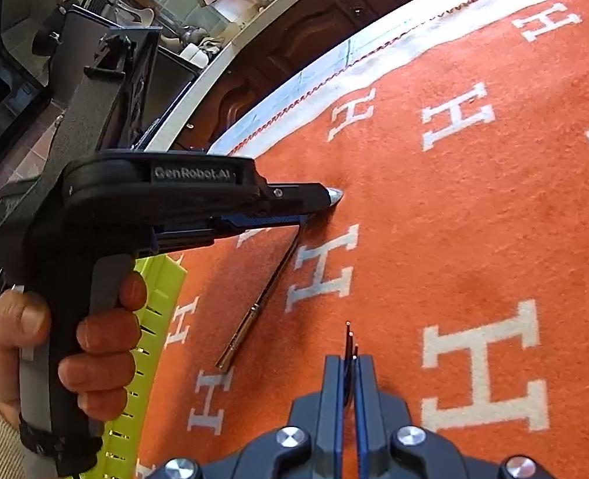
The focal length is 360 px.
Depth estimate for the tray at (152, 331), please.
about 12.4 inches
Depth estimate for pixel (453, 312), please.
about 4.9 inches
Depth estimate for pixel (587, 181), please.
about 4.1 inches
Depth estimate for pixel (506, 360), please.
about 3.8 inches
